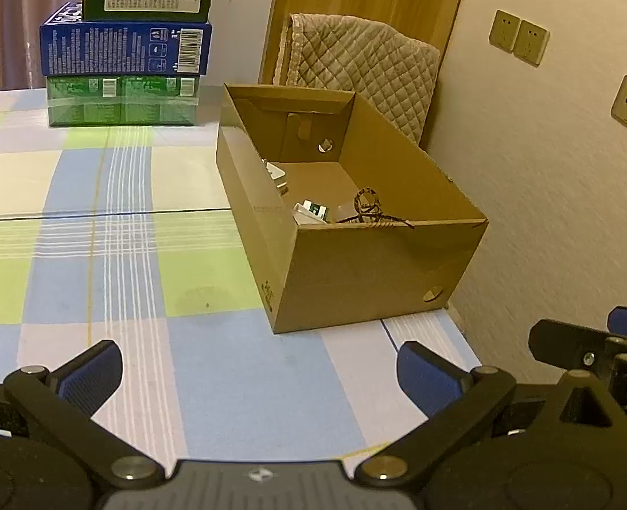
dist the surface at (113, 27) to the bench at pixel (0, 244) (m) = 0.375
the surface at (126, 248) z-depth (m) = 0.453
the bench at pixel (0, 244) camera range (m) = 0.402
